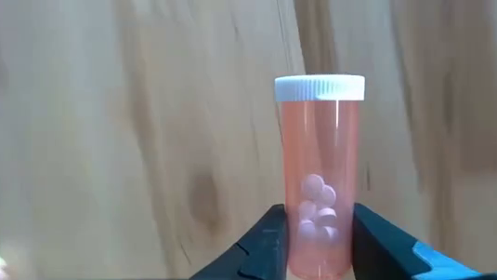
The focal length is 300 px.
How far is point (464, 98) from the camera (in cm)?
13.9
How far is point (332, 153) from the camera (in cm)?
8.9
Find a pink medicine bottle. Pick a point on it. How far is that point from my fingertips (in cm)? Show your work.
Where the fingertips would meet: pixel (320, 215), depth ≈ 10.9 cm
Pink medicine bottle: pixel (319, 99), depth ≈ 8.5 cm
Forward = object depth - fingertip depth = 8.5 - 10.9 = -2.4 cm
Right of the fingertips ≈ -0.3 cm
Down from the fingertips ≈ -3.7 cm
Total distance = √(forward² + right² + down²) = √((-2.4)² + (-0.3)² + (-3.7)²) = 4.4 cm
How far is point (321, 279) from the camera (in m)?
0.093
